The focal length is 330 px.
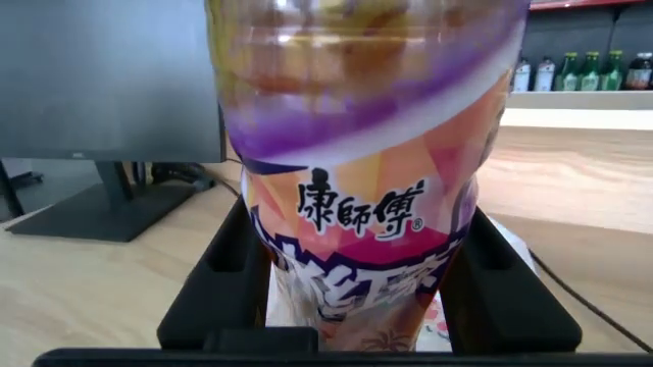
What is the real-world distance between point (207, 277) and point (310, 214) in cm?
3.1

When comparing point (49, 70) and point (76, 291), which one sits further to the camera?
point (49, 70)

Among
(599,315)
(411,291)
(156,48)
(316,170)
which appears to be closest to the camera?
(316,170)

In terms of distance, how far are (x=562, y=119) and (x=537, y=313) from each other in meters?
0.347

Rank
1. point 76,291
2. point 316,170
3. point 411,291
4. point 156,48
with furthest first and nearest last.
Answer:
point 156,48, point 76,291, point 411,291, point 316,170

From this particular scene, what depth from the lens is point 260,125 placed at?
0.063 metres

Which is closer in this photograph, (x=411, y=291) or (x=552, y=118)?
(x=411, y=291)

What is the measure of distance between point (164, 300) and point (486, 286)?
14.97 inches

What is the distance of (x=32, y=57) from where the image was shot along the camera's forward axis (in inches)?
20.43

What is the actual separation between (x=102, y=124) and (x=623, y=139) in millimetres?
724

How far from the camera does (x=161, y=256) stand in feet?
1.492

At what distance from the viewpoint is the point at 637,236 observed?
443 millimetres

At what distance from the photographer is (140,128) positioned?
1.681 feet

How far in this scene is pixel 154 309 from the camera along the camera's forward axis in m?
0.358

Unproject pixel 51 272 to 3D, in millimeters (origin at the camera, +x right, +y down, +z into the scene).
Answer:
(-353, 115, 430)

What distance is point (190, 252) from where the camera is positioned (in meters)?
0.459

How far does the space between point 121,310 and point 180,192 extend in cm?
29.9

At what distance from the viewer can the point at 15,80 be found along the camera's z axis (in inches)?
20.85

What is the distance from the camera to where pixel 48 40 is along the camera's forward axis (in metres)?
0.510

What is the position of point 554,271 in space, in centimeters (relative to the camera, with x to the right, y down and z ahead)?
(26.0, 10.1, 38.5)

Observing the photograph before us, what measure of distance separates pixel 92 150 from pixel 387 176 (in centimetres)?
61.4

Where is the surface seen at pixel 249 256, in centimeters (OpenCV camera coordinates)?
(-2.0, 1.9, 8.7)

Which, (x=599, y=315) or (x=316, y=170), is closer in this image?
(x=316, y=170)
